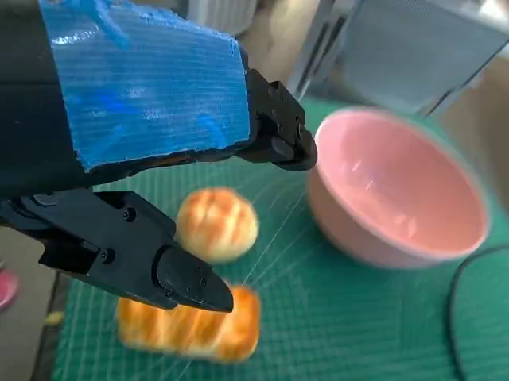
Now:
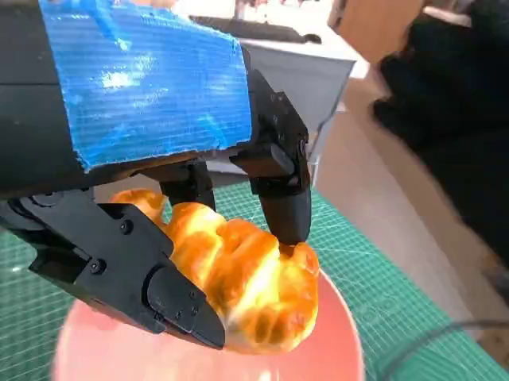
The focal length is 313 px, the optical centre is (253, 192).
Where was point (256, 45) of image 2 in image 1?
out of view
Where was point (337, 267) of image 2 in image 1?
hidden
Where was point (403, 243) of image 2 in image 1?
hidden
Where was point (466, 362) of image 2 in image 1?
out of view
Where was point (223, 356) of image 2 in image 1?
[364, 209]
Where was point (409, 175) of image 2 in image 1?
out of view
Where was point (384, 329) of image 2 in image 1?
hidden
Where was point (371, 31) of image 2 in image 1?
out of view
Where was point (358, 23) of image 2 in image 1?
out of view
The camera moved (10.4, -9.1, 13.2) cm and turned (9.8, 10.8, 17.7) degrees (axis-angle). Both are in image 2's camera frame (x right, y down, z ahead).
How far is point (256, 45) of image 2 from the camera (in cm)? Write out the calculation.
Match in image 1: out of view, so can't triangulate
Depth ≈ 86.4 cm
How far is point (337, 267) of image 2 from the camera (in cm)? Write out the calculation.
Match in image 1: hidden, so can't triangulate
Depth ≈ 40.1 cm
